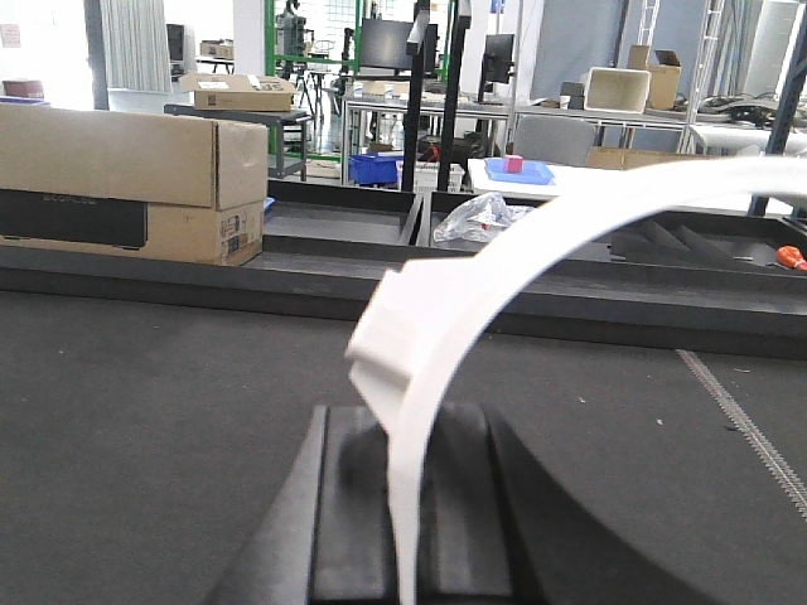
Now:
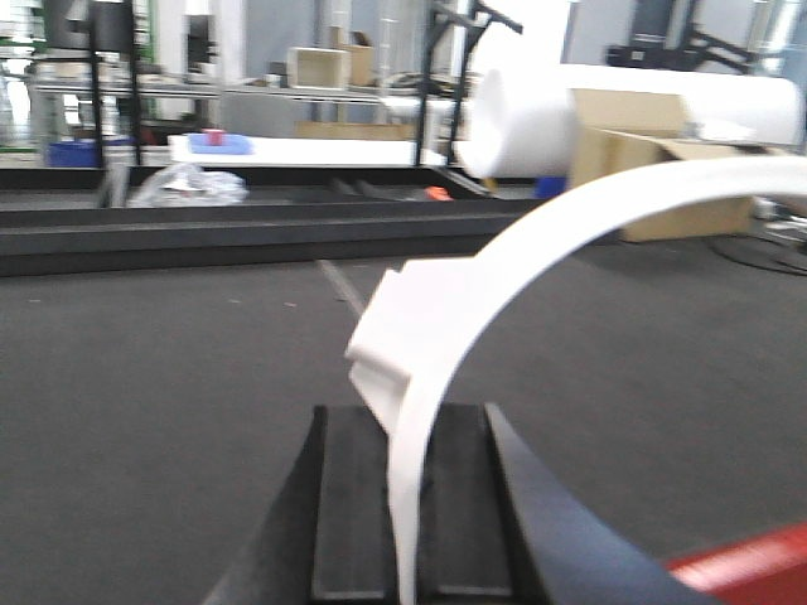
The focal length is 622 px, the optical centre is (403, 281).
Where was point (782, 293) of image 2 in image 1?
out of view
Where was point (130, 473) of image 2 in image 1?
[166, 543]
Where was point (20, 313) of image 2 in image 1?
[58, 334]
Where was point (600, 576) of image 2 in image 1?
on the gripper
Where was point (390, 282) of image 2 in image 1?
moved
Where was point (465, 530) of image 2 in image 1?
on the gripper
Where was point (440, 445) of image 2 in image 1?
on the gripper
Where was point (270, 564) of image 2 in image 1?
on the gripper
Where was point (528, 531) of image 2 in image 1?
on the gripper
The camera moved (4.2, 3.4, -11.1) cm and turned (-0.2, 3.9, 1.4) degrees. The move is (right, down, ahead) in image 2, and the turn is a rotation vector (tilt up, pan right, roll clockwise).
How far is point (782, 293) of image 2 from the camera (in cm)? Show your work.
In image 1: out of view, so can't triangulate
Depth ≈ 124.8 cm
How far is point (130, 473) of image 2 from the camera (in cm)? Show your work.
In image 1: (166, 543)
Lens distortion: small
Without the rotation = (166, 543) rotated by (0.2, -3.9, -1.4) degrees = (123, 554)
Shift in y = 554 - 473 = 81 px
Pixels from centre = 554 - 281 = 273 px
Depth = (focal length · move down - pixels from centre · move ahead) / shift = (622 · 3.4 - 273 · (-11.1)) / 81 = (2114.8 - (-3030.3)) / 81 = 5145.1 / 81 = 63.5 cm
